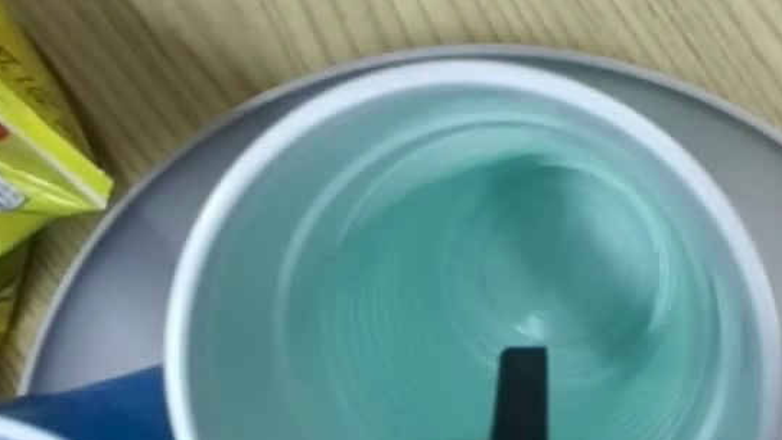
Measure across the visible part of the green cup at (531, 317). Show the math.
True size ≈ 9.4 cm
Opposite edges: (178, 274), (778, 348)
Size in the image = √((778 − 178)² + (348 − 274)²) = 605 px
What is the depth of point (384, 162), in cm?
19.6
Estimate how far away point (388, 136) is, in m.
0.186
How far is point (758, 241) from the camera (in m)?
0.264
